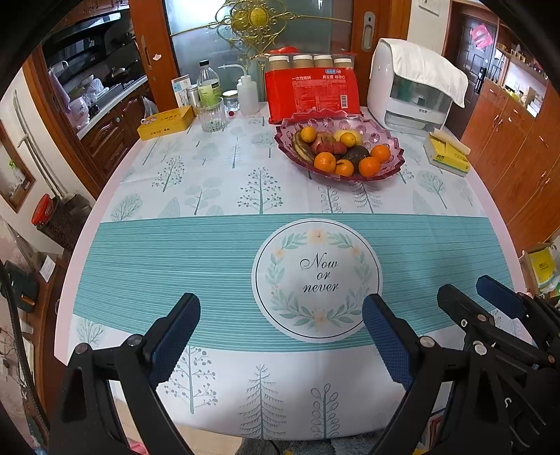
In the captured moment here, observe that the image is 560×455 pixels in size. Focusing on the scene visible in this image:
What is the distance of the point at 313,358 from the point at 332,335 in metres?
0.04

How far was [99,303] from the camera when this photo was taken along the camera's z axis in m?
0.29

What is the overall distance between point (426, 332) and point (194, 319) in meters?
0.34

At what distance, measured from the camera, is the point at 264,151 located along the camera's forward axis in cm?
48.2

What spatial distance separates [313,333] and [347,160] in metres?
0.31

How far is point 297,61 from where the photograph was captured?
44.2 cm

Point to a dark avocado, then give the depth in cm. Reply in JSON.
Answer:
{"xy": [357, 153], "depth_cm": 39.2}

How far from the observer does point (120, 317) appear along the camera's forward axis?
28.2 cm

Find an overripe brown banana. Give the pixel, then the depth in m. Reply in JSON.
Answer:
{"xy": [302, 151], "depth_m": 0.391}

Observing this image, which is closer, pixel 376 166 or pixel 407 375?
pixel 407 375

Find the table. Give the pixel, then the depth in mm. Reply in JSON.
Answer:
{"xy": [116, 196], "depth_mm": 438}

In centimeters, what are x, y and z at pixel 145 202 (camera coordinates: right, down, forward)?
(-30.1, -7.9, 41.6)

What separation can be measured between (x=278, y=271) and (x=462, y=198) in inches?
19.81

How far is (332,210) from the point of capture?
0.38m

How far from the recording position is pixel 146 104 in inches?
53.49

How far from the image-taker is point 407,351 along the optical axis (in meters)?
0.06

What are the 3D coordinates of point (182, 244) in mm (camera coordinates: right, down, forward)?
(-171, 13, 356)

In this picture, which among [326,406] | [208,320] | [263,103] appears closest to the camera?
[326,406]

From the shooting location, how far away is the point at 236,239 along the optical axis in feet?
1.17

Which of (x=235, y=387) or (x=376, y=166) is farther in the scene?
(x=376, y=166)
